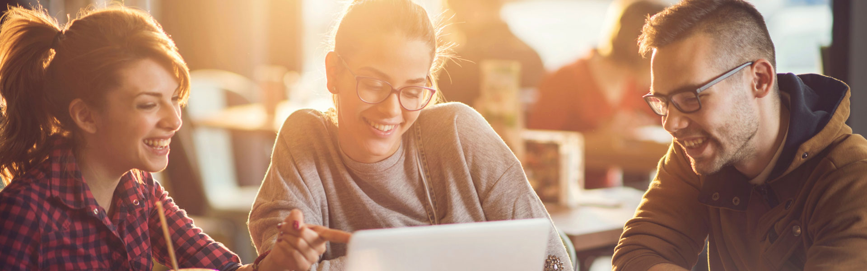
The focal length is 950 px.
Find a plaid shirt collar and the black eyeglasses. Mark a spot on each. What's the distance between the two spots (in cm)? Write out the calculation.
Plaid shirt collar: pixel (76, 183), depth: about 121.7 cm
Black eyeglasses: pixel (686, 95), depth: about 129.2 cm
Gap across the image: about 81.3 cm
Depth gap = 129.2 - 121.7 = 7.5 cm
Straight-line distance = sqrt(gap across the image^2 + depth gap^2) = sqrt(81.3^2 + 7.5^2) = 81.6 cm
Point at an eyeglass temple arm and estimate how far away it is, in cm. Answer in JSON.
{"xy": [722, 77], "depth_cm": 127.2}
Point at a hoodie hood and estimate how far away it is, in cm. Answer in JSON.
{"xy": [811, 114], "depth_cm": 127.4}
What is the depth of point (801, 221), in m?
1.269
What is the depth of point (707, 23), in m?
1.291
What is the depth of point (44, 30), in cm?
126.3
